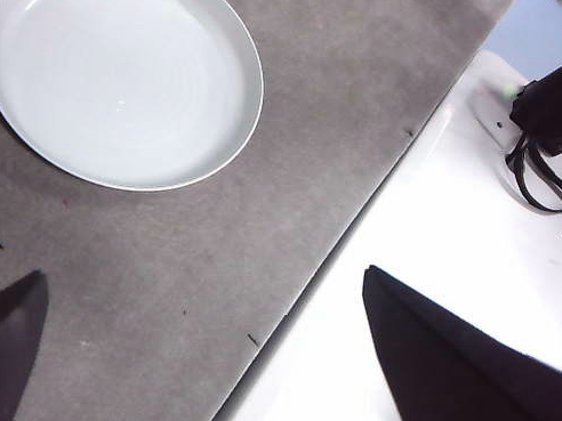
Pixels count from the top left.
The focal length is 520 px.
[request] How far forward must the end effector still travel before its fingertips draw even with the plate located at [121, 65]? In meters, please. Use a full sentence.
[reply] The plate located at [121, 65] lies ahead of the gripper tips, along the gripper axis, by 0.252 m.
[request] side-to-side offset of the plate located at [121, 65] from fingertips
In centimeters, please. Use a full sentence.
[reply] The lateral shift required before the jaws line up with the plate located at [121, 65] is 6.0 cm left.
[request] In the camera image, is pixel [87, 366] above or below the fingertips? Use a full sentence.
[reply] In the camera image, pixel [87, 366] is below the fingertips.
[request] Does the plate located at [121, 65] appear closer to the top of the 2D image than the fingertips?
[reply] Yes.
